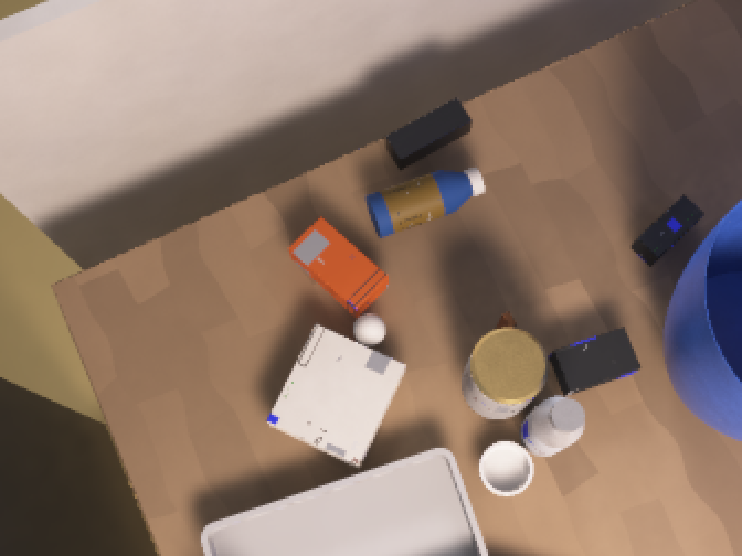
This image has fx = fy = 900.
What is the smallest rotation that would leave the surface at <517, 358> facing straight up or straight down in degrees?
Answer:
0
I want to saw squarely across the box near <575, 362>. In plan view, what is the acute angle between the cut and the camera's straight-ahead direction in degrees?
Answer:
18
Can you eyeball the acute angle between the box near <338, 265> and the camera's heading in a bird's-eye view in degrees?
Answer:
44
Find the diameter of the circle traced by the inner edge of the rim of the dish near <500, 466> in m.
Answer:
0.048
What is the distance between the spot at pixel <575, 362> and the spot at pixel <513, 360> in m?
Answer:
0.108
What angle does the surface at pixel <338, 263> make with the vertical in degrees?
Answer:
90
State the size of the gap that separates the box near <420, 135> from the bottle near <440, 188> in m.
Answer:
0.026
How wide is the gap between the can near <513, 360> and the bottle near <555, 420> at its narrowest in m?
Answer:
0.008
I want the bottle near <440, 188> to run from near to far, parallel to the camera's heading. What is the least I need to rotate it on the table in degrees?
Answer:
72
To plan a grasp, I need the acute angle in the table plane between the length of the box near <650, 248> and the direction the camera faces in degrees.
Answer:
50
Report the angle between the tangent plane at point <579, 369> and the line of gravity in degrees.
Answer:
90
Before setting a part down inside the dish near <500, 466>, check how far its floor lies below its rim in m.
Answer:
0.017
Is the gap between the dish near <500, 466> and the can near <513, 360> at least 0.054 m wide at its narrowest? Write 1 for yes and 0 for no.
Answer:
0
